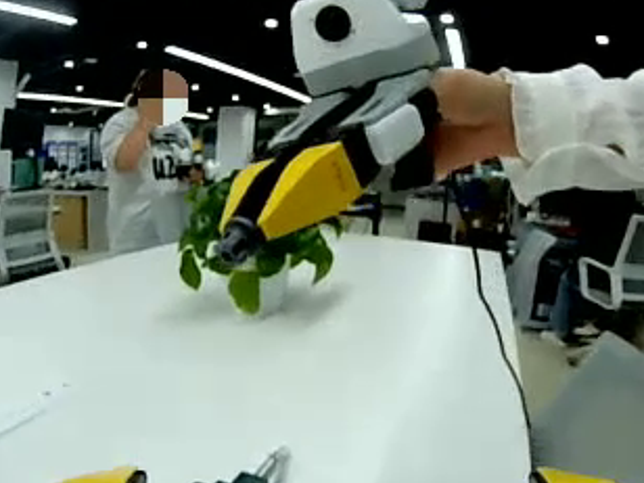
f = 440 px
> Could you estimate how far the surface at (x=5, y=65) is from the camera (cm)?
453.1 centimetres.
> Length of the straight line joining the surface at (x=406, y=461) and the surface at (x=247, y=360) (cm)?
31.8 centimetres.
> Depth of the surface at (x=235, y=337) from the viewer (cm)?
75.7 centimetres.
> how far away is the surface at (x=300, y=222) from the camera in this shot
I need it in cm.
18.0 centimetres.
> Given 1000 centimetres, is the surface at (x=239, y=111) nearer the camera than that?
Yes.
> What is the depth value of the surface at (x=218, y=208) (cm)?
85.3 centimetres.
